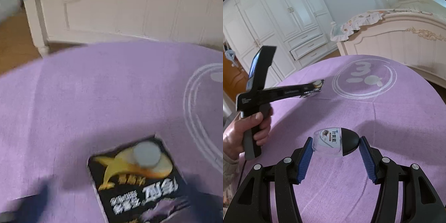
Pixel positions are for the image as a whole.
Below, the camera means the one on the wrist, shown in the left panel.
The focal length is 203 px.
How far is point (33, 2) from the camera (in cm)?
82.5
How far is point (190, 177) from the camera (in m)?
0.129
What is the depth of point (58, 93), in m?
0.170
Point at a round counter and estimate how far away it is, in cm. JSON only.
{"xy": [24, 136], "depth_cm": 14.4}
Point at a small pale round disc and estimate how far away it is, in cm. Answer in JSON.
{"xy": [147, 156], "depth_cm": 13.8}
